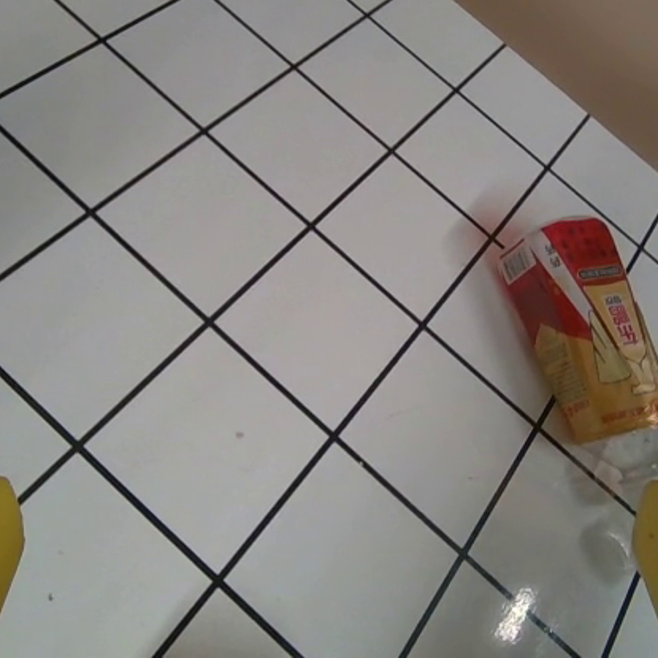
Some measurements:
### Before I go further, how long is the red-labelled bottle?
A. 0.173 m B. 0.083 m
A. 0.173 m

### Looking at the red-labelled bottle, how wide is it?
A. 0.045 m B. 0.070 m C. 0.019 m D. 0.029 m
B. 0.070 m

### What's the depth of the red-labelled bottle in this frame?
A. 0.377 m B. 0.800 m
A. 0.377 m

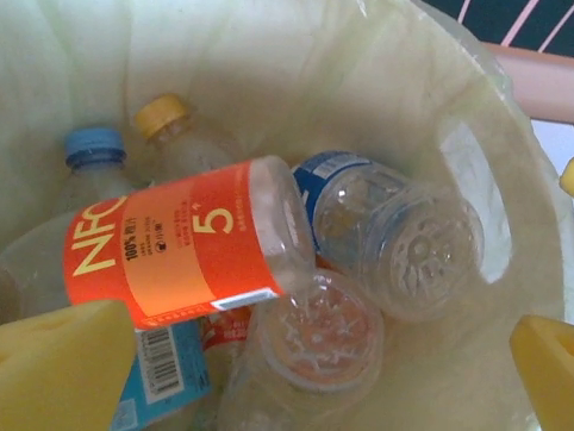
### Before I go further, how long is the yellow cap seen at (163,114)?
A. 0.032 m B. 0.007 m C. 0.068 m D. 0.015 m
A. 0.032 m

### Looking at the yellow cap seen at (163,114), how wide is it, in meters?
0.019 m.

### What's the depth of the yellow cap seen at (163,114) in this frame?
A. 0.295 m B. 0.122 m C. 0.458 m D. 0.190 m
A. 0.295 m

